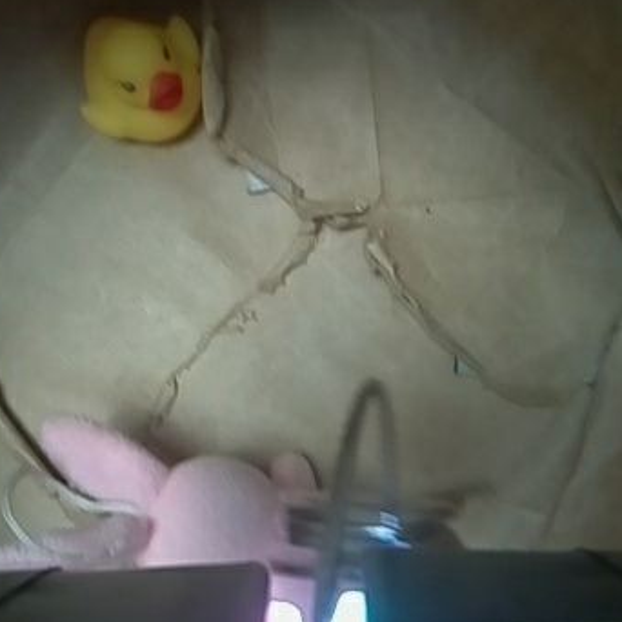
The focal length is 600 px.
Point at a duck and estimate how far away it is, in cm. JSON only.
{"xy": [144, 80], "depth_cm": 14.6}
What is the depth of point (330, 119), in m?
0.169
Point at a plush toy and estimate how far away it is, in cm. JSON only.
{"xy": [193, 510], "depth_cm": 13.4}
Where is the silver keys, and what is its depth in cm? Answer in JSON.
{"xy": [362, 495], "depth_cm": 17.0}
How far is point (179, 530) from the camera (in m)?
0.133
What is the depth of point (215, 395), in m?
0.173
